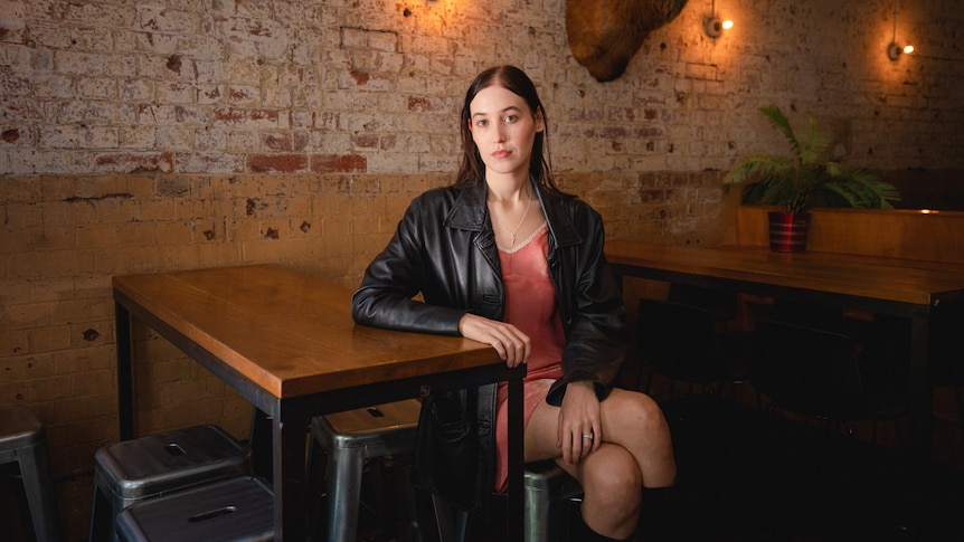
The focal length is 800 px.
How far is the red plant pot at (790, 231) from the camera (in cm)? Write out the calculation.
Edges: (788, 212), (788, 253)
Physical size ≈ 22.0 cm
Apparent size = 253 - 212 = 41 px
Depth = focal length × physical size / apparent size = 800 × 22.0 / 41 = 429.3 cm
